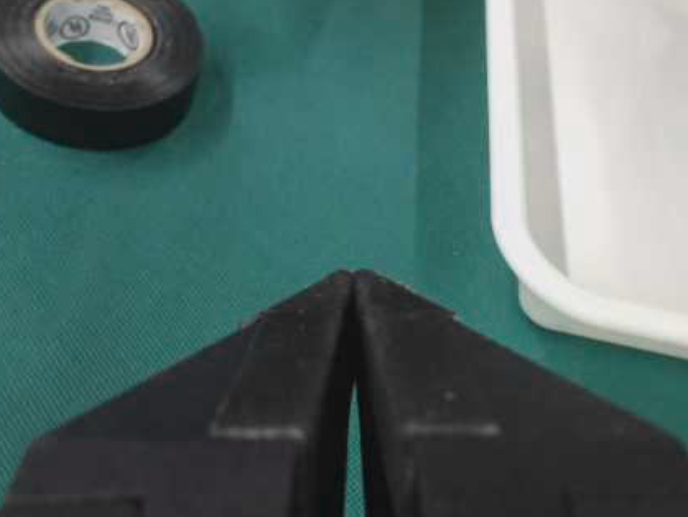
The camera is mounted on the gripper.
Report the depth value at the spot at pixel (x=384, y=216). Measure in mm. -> 351 mm.
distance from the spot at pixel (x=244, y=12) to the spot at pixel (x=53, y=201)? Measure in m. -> 0.119 m.
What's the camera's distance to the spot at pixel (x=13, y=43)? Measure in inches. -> 12.7 in.
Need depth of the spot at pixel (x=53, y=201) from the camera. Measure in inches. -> 12.5 in.
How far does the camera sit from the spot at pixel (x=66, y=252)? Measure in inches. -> 12.1 in.
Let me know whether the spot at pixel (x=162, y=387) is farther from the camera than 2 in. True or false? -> True.
